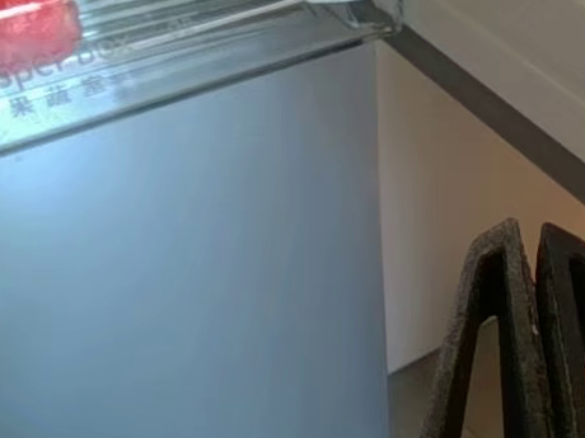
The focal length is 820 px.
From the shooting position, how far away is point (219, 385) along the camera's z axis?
0.97 metres

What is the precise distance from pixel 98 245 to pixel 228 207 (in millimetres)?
125

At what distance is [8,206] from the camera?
28.48 inches

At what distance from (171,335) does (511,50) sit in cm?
52.1

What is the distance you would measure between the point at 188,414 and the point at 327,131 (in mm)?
367

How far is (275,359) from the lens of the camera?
1.00m

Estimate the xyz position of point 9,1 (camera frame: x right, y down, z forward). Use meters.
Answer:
(-0.149, -0.116, 0.497)

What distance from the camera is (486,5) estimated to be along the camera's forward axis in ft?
1.67

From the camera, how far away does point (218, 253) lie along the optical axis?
2.821 feet

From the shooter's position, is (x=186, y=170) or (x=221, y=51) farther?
(x=186, y=170)

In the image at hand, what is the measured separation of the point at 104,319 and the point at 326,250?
24.5 centimetres

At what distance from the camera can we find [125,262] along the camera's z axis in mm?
812

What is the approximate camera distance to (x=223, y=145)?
0.79m

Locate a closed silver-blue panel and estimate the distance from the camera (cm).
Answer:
(27,349), 81.3 cm

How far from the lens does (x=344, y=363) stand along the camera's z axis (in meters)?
1.07

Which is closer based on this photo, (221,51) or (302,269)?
(221,51)

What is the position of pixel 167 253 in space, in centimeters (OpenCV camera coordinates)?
(-11.5, 3.5, 83.0)
